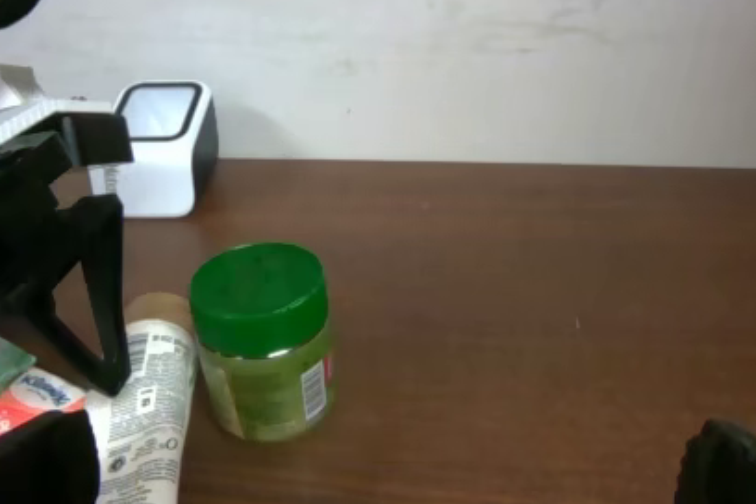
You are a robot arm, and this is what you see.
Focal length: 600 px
If this image were displayed mirrored, would the jar near (x=258, y=288) show up on the right or left half? Right.
Looking from the bottom of the picture upward, is the jar near (x=258, y=288) seen earlier than the barcode near (x=315, y=377)? No.
To tow the jar near (x=258, y=288) toward the nearer side edge of the picture, do you pull it left? Yes.
